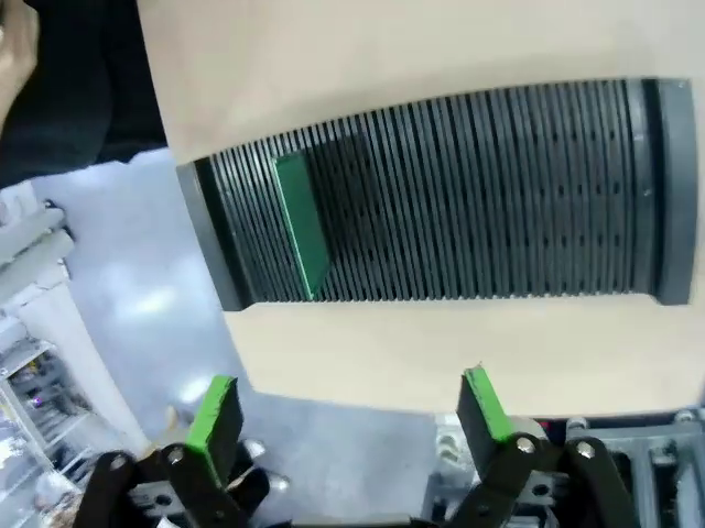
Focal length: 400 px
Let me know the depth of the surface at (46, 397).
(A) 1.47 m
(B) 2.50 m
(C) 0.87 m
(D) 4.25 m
(B)
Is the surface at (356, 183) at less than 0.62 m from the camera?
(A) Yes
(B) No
(A)
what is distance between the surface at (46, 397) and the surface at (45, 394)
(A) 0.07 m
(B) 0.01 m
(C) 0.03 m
(C)
